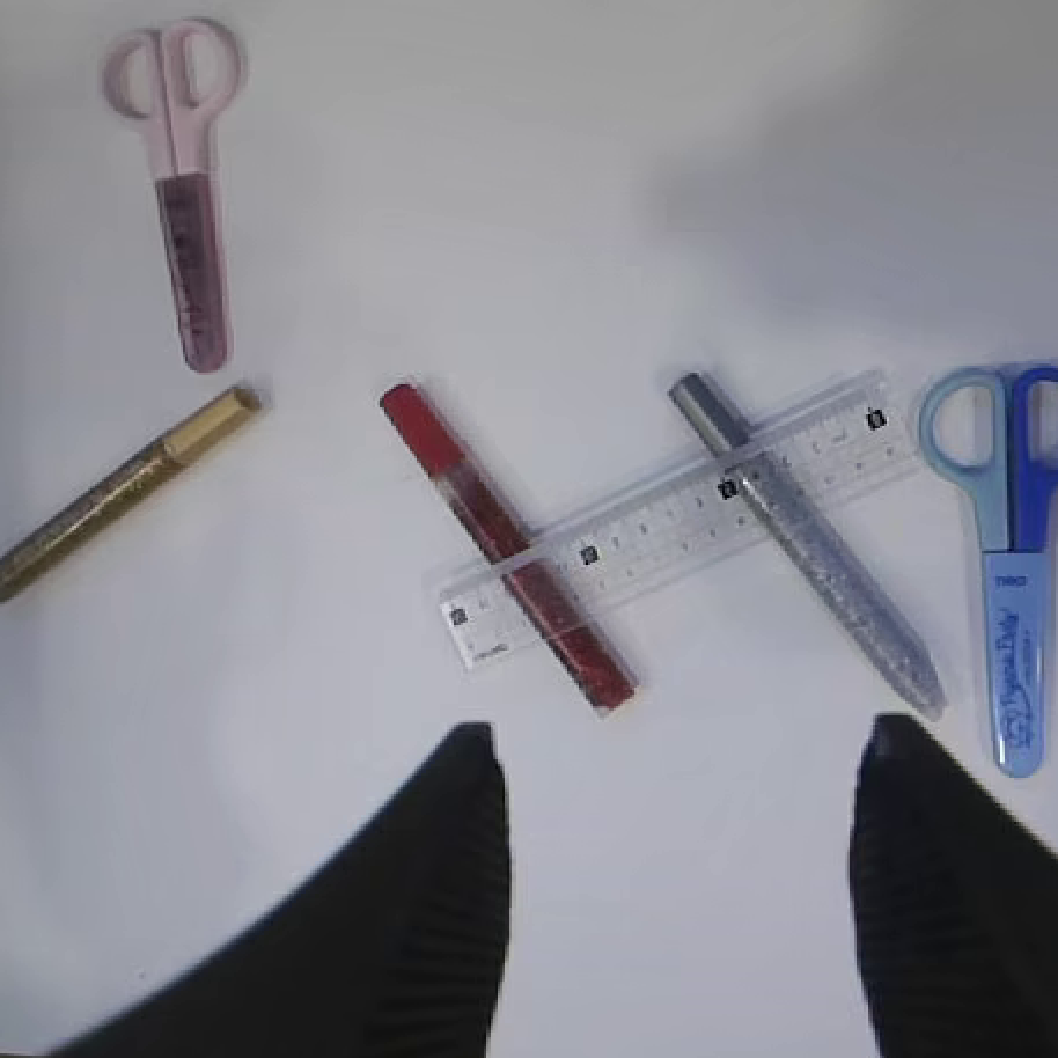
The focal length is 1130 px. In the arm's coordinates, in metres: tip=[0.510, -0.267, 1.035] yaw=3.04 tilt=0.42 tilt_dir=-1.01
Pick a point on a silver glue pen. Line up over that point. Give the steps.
Silver glue pen: at (809, 545)
Going straight down, the gripper lands at: (862, 515)
Gap right in the image ≈ -0.015 m
Gap up in the image ≈ -0.009 m
Image right, in the arm's axes = (cos(yaw), sin(yaw)) = (cos(3.04), sin(3.04)) = (-0.995, 0.101)
Image up, in the arm's axes = (-sin(yaw), cos(yaw)) = (-0.101, -0.995)
Move = gap right · image right + gap up · image up = -0.015 · (-0.995, 0.101) + (-0.009) · (-0.101, -0.995) = (0.016, 0.007) m
Goal = tip + move = (0.510, -0.267) + (0.016, 0.007) = (0.526, -0.260) m
Distance to move = √(0.016² + 0.007²) = 0.017 m
Already lined up (within 0.02 m)? 0.017 < 0.02, so yes
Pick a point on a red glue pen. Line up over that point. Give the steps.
Red glue pen: at (508, 545)
Going straight down, the gripper lands at: (862, 515)
Gap right in the image ≈ -0.115 m
Gap up in the image ≈ -0.012 m
Image right, in the arm's axes = (cos(yaw), sin(yaw)) = (cos(3.04), sin(3.04)) = (-0.995, 0.101)
Image up, in the arm's axes = (-sin(yaw), cos(yaw)) = (-0.101, -0.995)
Move = gap right · image right + gap up · image up = -0.115 · (-0.995, 0.101) + (-0.012) · (-0.101, -0.995) = (0.116, 0.000) m
Goal = tip + move = (0.510, -0.267) + (0.116, 0.000) = (0.626, -0.267) m
Distance to move = √(0.116² + 0.000²) = 0.116 m
Already lined up (within 0.02 m)? 0.116 ≥ 0.02, so no
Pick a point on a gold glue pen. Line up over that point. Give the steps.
Gold glue pen: at (114, 491)
Going straight down, the gripper lands at: (862, 515)
Gap right in the image ≈ -0.267 m
Gap up in the image ≈ 0.003 m
Image right, in the arm's axes = (cos(yaw), sin(yaw)) = (cos(3.04), sin(3.04)) = (-0.995, 0.101)
Image up, in the arm's axes = (-sin(yaw), cos(yaw)) = (-0.101, -0.995)
Move = gap right · image right + gap up · image up = -0.267 · (-0.995, 0.101) + 0.003 · (-0.101, -0.995) = (0.265, -0.030) m
Goal = tip + move = (0.510, -0.267) + (0.265, -0.030) = (0.775, -0.297) m
Distance to move = √(0.265² + (-0.030)²) = 0.267 m
Already lined up (within 0.02 m)? 0.267 ≥ 0.02, so no
